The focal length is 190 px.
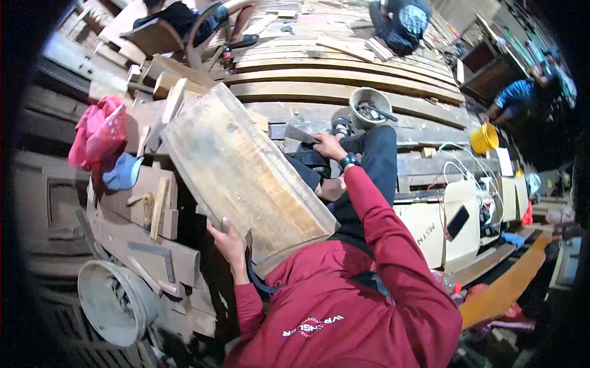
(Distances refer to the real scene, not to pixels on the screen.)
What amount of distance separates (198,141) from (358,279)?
57.0 cm

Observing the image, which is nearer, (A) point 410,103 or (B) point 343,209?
(B) point 343,209

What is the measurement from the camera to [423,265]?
10.78 inches

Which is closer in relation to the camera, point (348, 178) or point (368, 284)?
point (368, 284)

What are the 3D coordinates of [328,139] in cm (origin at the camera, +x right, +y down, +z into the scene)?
(8.6, -13.2, 58.9)

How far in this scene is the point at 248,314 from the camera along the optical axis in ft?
1.213

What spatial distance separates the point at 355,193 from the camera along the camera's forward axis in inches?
19.06

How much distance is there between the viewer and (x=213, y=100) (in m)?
0.507

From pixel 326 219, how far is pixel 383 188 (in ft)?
0.660

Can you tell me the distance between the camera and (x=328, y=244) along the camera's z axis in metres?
0.483

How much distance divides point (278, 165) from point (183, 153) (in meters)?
0.296

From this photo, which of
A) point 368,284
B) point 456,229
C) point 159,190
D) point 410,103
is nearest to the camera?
point 368,284

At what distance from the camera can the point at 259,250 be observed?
48.6cm

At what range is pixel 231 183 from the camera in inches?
19.19

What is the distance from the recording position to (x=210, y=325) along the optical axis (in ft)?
1.815

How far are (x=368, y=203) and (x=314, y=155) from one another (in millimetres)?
266

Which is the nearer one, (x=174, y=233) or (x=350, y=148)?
(x=174, y=233)

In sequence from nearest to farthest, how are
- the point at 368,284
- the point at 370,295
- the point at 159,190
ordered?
the point at 370,295 < the point at 368,284 < the point at 159,190

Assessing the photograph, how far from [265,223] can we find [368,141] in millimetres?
438

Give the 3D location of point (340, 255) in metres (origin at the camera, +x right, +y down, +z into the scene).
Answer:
(0.102, 0.195, 0.459)

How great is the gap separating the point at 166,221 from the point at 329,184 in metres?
0.555

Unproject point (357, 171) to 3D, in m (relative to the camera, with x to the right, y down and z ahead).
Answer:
(0.155, -0.026, 0.504)

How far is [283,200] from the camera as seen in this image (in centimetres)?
49.9
